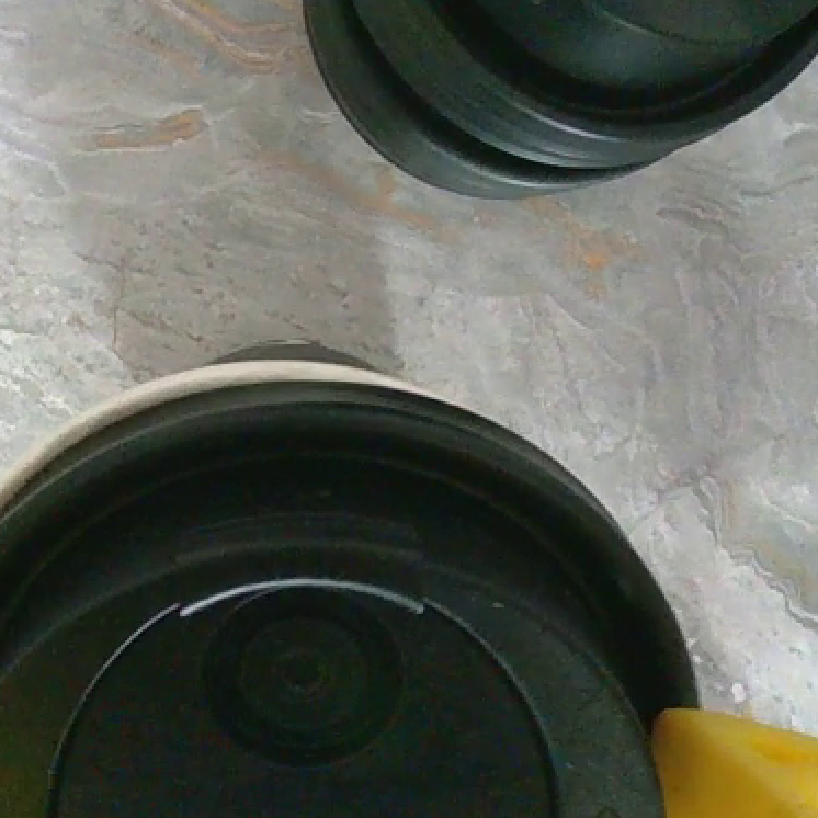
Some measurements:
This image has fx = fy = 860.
For alignment with the lid @ column 297, row 742, how much vertical motion in the tool frame does the gripper need?
up: 0.4 inches

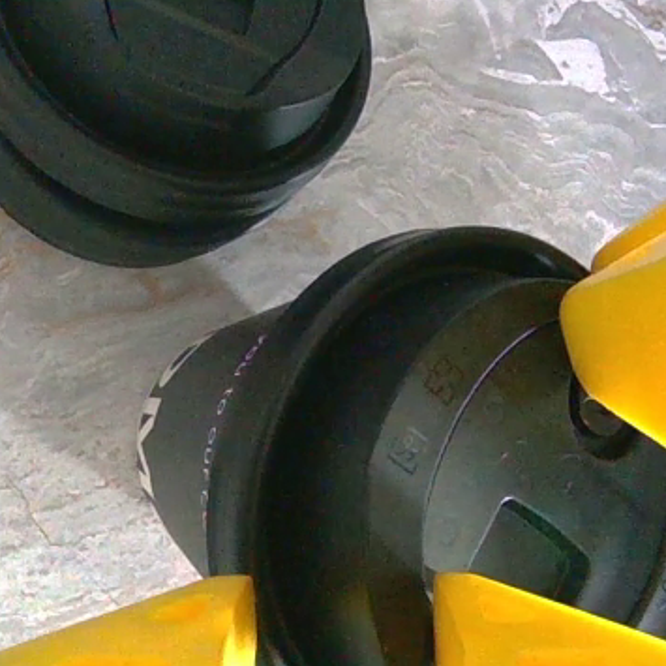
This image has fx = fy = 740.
For alignment with the takeout coffee @ column 453, row 471, how much vertical motion in the tool frame does the gripper need?
up: 0.6 inches

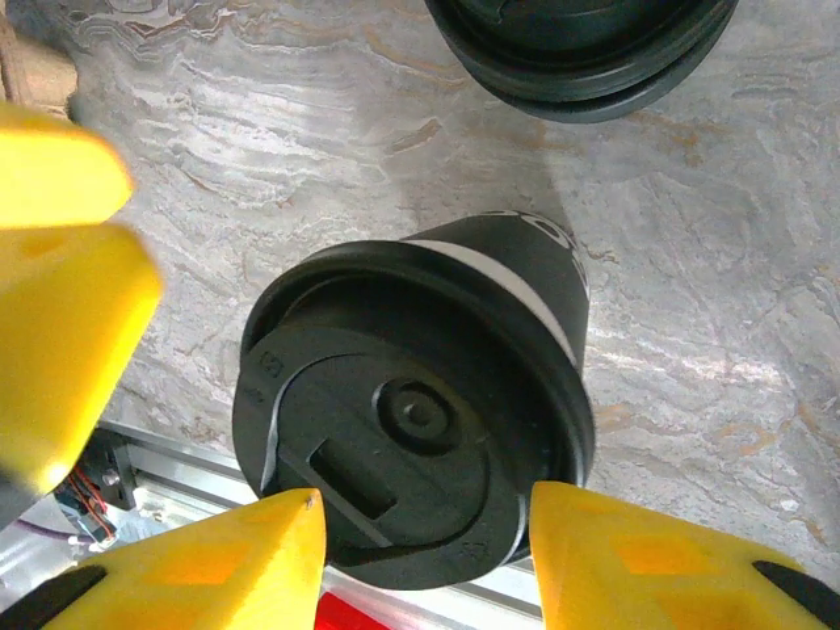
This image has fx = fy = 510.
For alignment with the takeout coffee @ column 414, row 407, how much vertical motion in the tool frame does the gripper need?
up: 0.4 inches

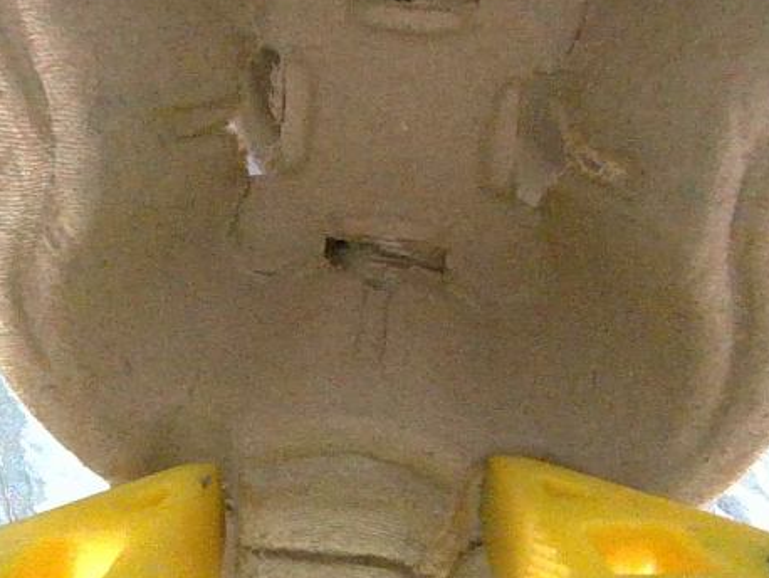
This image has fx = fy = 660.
For alignment with the pulp cup carrier @ column 380, row 141, how much vertical motion in the tool frame does the gripper need?
up: 1.5 inches

